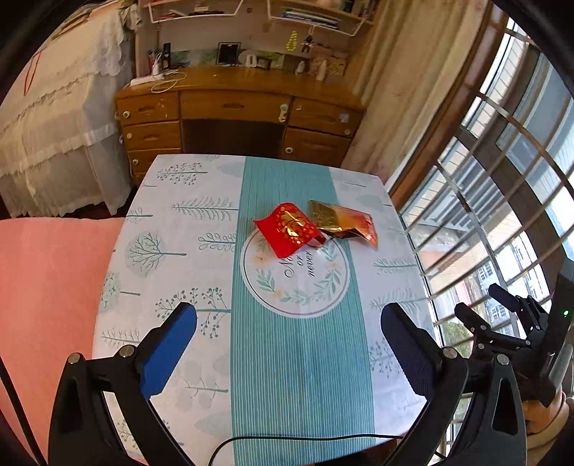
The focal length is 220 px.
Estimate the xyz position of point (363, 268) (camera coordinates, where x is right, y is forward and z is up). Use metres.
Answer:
(0.155, 0.422, -0.053)

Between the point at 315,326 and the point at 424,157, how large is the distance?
83.6cm

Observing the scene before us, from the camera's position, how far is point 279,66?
3.337 feet

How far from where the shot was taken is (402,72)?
0.535m

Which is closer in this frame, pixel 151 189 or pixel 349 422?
pixel 349 422

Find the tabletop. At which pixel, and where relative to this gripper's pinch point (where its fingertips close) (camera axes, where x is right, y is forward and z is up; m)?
(301, 358), offset (0.025, 0.176, -0.146)

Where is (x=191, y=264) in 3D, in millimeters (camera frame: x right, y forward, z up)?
(-162, 356, -39)

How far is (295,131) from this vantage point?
933mm

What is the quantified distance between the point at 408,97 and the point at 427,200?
576 millimetres

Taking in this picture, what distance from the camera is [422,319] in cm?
38.0

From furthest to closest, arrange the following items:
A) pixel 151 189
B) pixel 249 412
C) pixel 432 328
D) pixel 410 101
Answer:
1. pixel 410 101
2. pixel 151 189
3. pixel 432 328
4. pixel 249 412

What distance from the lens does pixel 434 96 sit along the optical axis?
1.563 feet

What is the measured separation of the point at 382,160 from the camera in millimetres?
760

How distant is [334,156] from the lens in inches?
41.79

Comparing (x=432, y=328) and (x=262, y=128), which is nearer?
(x=432, y=328)

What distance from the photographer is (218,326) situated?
31.0 centimetres

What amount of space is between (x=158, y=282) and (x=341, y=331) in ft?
1.047

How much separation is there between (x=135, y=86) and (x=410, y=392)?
55.91 inches
